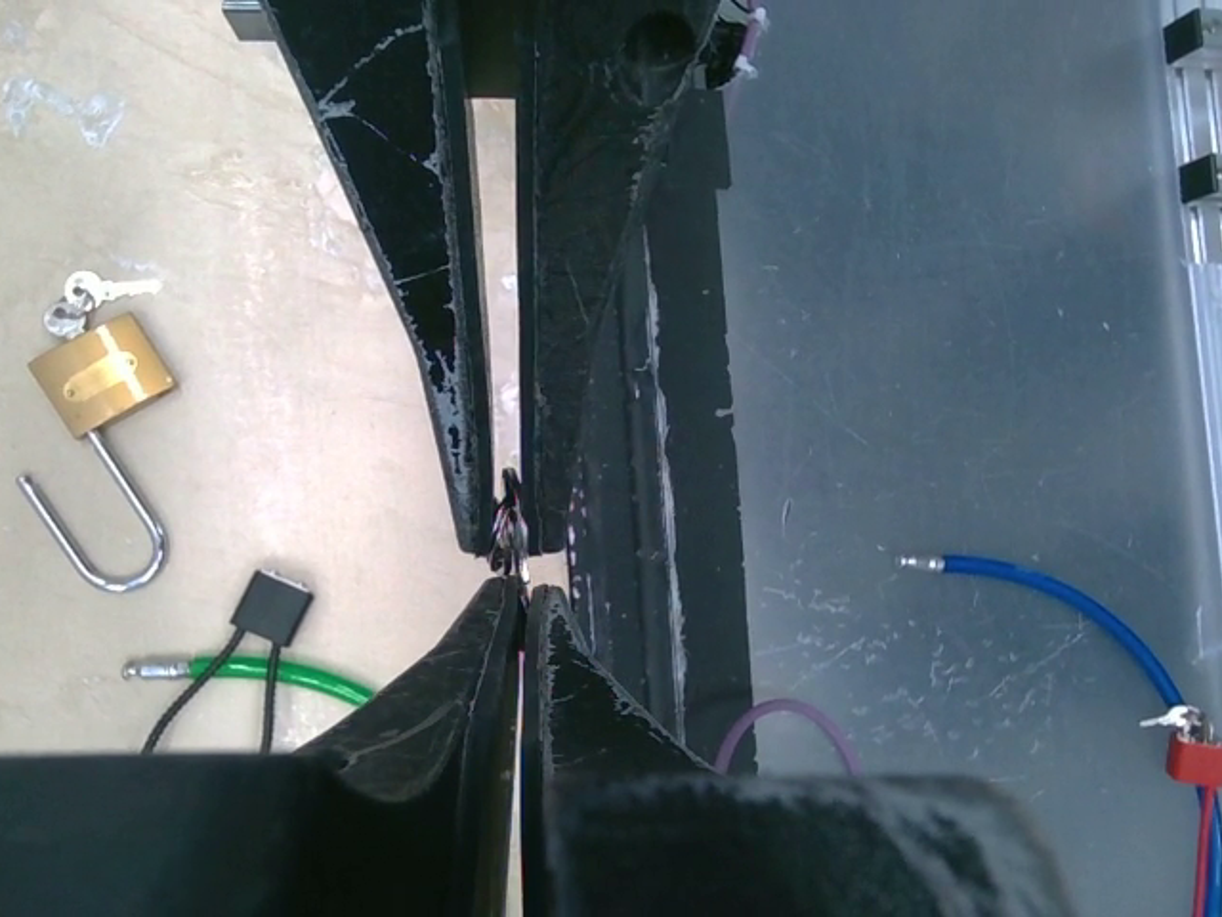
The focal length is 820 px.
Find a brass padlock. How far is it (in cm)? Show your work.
Pixel: (102, 373)
Opposite edges: (52, 403), (154, 346)
Size in pixels = √((154 - 52)² + (403 - 346)²) = 117 px
Actual size ≈ 5.7 cm
Distance from the camera = focal length × actual size / size in pixels = 820 × 5.7 / 117 = 39.9 cm
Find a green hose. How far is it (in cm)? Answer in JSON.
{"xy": [243, 667], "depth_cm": 43.3}
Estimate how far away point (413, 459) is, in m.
0.473
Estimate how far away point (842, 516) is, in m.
0.536
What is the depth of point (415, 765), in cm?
7.0
